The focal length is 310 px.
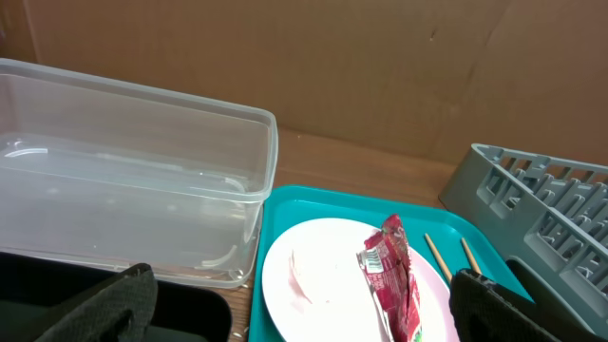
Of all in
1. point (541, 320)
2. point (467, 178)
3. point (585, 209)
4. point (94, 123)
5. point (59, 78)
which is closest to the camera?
point (541, 320)

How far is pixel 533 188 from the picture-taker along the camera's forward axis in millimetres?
532

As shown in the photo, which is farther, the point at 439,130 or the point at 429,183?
the point at 439,130

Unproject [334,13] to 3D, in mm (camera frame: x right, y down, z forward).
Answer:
(49, -265, 514)

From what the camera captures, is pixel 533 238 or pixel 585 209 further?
pixel 585 209

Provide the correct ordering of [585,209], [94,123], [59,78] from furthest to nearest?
[585,209] → [94,123] → [59,78]

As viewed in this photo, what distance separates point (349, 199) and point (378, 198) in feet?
0.240

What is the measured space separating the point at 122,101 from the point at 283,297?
0.954ft

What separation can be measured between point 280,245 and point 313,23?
39.2cm

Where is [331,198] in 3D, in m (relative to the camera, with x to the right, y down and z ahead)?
(0.035, 0.036, 0.422)

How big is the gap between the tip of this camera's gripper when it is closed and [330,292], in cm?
21.4

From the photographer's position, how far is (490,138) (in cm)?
63.4

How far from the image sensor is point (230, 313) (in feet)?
0.690

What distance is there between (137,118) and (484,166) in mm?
470

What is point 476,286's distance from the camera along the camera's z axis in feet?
0.271

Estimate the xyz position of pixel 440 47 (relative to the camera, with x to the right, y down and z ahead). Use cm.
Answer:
(23.8, -22.0, 54.1)

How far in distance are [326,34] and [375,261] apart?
15.38 inches

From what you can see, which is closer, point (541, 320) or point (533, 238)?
point (541, 320)

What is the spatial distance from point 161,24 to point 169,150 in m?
0.272

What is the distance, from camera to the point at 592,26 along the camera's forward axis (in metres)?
0.526

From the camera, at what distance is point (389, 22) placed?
1.707 feet

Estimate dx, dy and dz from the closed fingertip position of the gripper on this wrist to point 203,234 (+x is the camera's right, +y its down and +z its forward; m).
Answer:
(-0.082, 0.017, 0.155)

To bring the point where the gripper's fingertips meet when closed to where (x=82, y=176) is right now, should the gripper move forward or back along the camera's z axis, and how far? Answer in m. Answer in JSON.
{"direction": "forward", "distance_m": 0.115}

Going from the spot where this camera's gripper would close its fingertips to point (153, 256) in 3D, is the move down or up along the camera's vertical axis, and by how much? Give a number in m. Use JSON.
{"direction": "down", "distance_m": 0.037}

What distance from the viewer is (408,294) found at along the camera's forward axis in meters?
0.275

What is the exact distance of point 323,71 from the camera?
1.846 feet

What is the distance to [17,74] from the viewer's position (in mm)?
334
